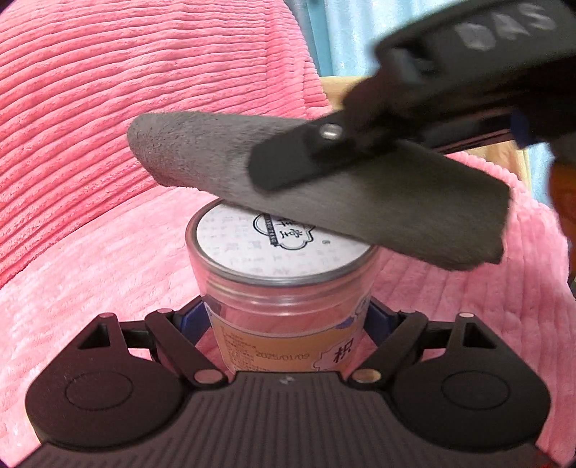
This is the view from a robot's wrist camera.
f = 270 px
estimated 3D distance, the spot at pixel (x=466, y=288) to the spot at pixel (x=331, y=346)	14 centimeters
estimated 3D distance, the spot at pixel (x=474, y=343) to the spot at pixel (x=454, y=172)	6 centimeters
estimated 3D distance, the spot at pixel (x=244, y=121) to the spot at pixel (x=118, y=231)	25 centimeters
